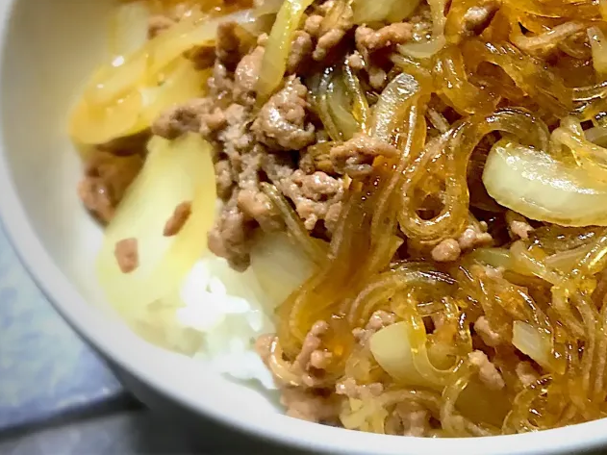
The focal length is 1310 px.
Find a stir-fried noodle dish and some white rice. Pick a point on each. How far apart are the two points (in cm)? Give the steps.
Stir-fried noodle dish: at (486, 113), depth ≈ 23.0 cm
White rice: at (219, 321), depth ≈ 24.5 cm
Difference across the image ≈ 6.3 cm
Depth difference = 24.5 − 23.0 = 1.5 cm
Distance = √(difference across the image² + depth difference²) = √(6.3² + 1.5²) = 6.5 cm
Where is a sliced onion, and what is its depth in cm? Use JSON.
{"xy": [589, 186], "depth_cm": 22.1}
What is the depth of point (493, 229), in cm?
23.0
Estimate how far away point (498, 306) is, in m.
0.220
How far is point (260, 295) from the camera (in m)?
0.242
